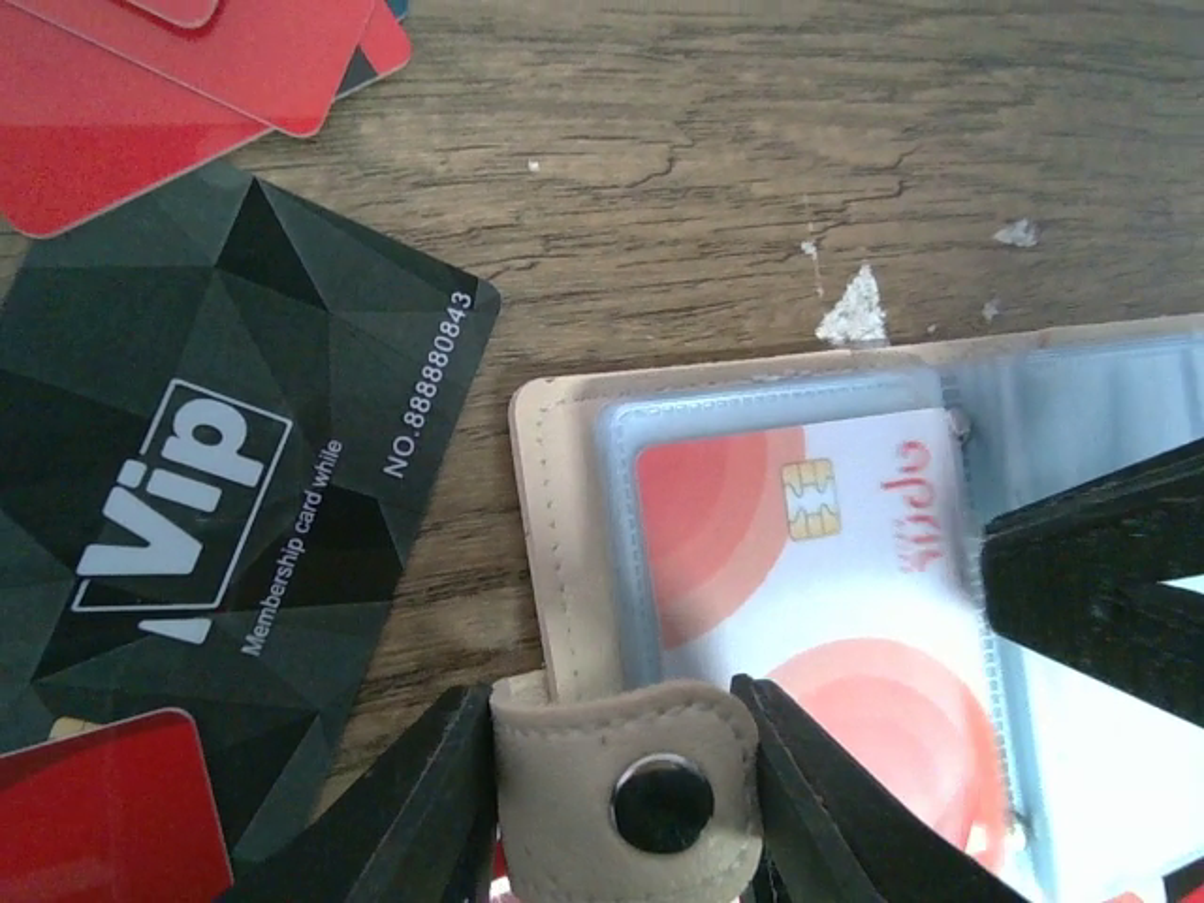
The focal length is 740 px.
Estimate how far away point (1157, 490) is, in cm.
9.2
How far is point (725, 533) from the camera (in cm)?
10.5
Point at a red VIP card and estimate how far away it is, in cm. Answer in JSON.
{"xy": [106, 807], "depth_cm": 8.6}
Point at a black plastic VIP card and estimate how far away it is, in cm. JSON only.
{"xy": [236, 371], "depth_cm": 9.3}
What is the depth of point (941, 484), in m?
0.118
